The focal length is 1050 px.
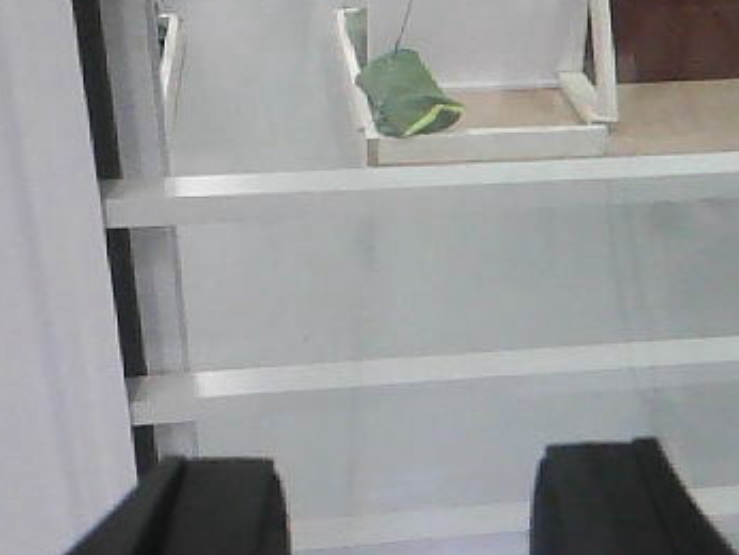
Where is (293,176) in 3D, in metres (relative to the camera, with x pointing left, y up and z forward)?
(0.022, 0.031, 0.316)

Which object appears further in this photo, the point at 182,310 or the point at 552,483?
the point at 182,310

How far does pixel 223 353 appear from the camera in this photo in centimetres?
32.9

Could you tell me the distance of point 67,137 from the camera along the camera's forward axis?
284 millimetres

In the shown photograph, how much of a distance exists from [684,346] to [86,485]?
198 mm

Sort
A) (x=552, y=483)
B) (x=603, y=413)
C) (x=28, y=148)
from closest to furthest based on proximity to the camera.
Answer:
1. (x=552, y=483)
2. (x=28, y=148)
3. (x=603, y=413)

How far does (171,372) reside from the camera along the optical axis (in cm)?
33.2

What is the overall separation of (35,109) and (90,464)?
0.380 feet

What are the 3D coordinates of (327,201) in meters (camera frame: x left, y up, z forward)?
(0.012, 0.022, 0.308)

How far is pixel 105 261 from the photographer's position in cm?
30.2

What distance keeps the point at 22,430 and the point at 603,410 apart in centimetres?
18.7

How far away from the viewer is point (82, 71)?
11.32 inches

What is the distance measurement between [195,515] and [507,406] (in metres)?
0.256

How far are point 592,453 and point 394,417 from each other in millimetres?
231

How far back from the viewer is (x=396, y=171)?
31.9cm

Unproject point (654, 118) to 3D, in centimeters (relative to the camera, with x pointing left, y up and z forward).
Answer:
(-10.5, 5.9, 38.2)

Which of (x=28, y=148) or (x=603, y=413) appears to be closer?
(x=28, y=148)

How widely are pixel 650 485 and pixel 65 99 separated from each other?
0.212 metres

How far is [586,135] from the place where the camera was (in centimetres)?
37.2

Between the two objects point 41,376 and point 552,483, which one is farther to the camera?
point 41,376

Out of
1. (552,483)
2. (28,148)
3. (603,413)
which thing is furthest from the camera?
(603,413)

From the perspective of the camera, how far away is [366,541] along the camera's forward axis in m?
0.375

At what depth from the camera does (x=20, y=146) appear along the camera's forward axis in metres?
0.283
